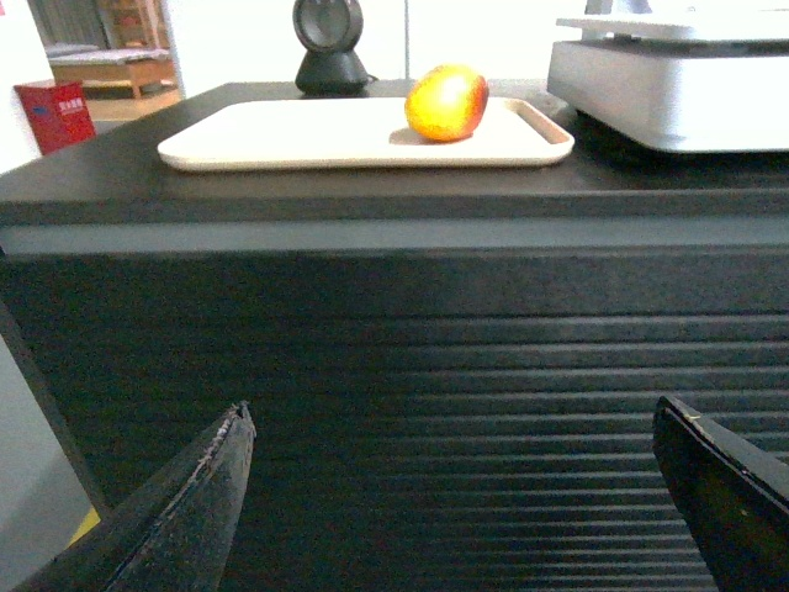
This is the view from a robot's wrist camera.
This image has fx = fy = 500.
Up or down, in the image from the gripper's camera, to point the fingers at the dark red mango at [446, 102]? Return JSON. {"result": "up"}
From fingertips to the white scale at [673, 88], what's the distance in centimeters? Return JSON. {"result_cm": 29.7}
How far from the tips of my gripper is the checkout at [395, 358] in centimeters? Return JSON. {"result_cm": 25.5}
